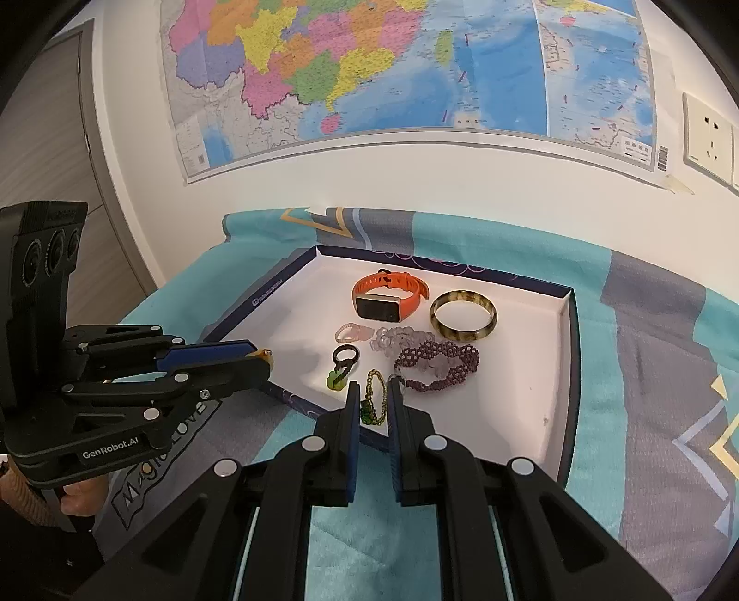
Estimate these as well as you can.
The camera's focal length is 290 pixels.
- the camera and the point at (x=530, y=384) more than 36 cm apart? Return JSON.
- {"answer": false}
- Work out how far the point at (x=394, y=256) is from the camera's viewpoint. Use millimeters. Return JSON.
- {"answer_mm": 298}
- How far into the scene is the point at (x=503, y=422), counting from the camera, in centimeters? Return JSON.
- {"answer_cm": 16.8}
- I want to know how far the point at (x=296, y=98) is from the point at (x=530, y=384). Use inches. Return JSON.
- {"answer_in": 17.9}
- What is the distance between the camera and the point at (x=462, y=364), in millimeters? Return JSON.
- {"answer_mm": 202}
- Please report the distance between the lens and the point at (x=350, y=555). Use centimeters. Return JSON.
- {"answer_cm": 11.9}
